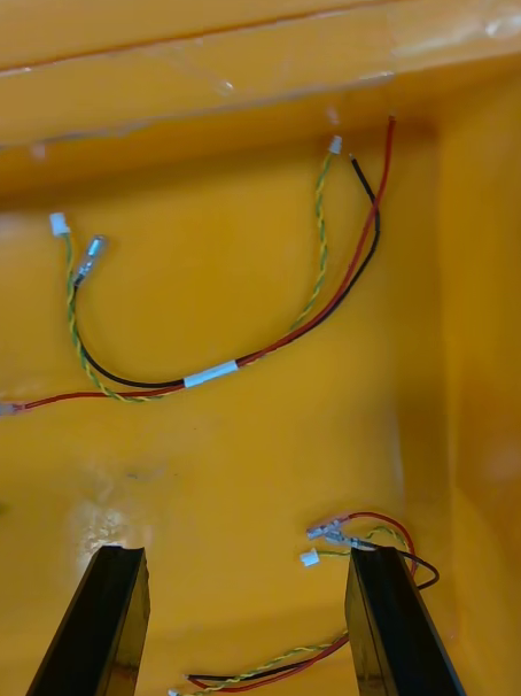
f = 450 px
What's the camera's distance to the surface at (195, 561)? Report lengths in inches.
Roughly 8.7 inches.
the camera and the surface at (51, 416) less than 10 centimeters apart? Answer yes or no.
No
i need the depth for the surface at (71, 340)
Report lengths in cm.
I'd say 18.2 centimeters.
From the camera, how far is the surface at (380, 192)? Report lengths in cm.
Somewhere near 17.2 centimeters.
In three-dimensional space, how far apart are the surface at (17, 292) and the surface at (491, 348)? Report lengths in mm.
My estimate is 182 millimeters.
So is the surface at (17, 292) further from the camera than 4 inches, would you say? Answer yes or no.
Yes
